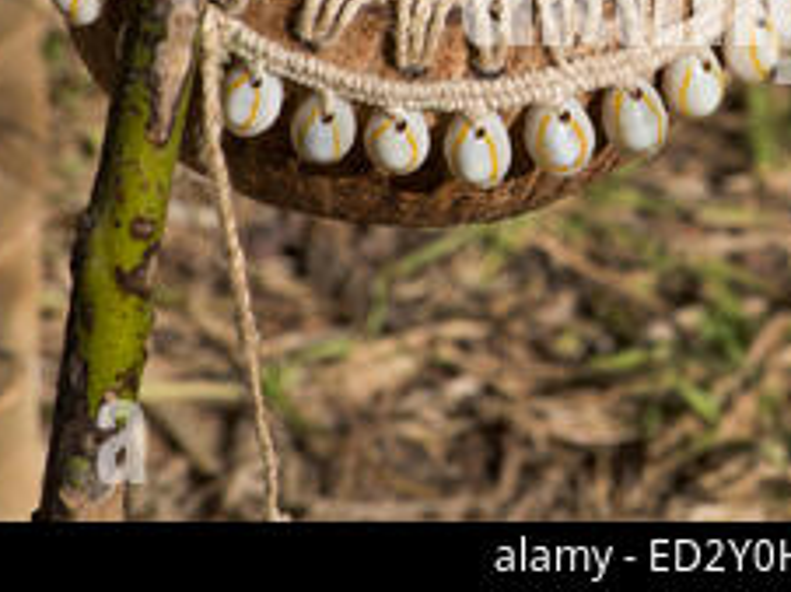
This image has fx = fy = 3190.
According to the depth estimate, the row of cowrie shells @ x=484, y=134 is 61.9 cm from the camera.
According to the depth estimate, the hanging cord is 60.1 cm from the camera.
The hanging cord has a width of 0.3 cm.
